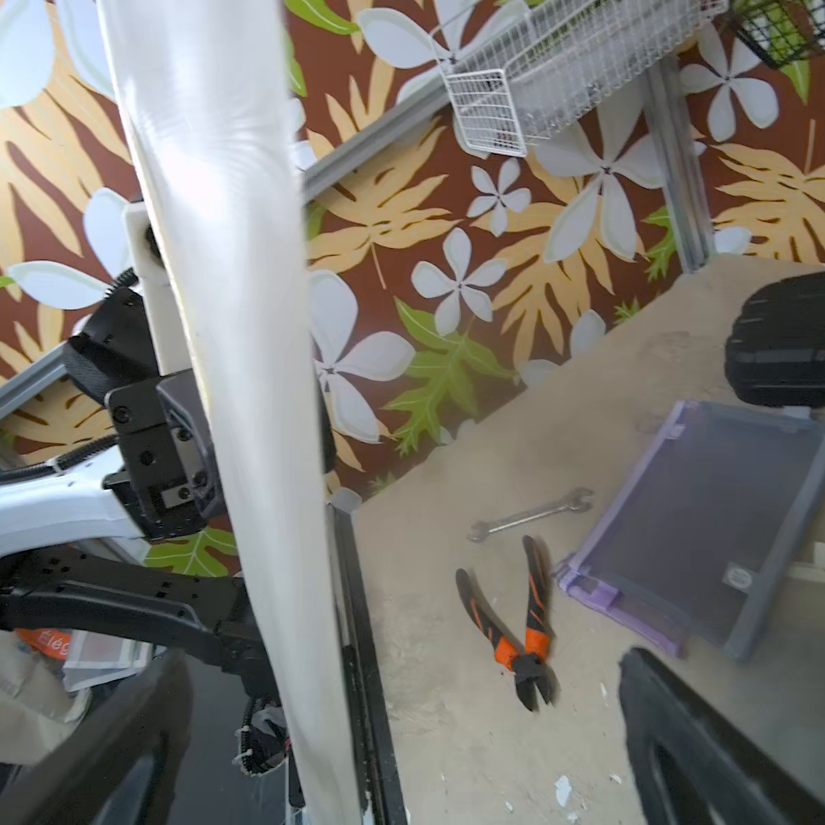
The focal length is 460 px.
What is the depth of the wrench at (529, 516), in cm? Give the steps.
Physical span: about 15.1 cm
Edges: (468, 537), (593, 495)
Span in pixels = sqrt((593 - 468)^2 + (537 - 495)^2) = 132 px
Distance = focal length * physical span / span in pixels = 460 * 15.1 / 132 = 52.6 cm
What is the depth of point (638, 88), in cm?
65.9
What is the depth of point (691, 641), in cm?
36.1
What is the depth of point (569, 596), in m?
0.440
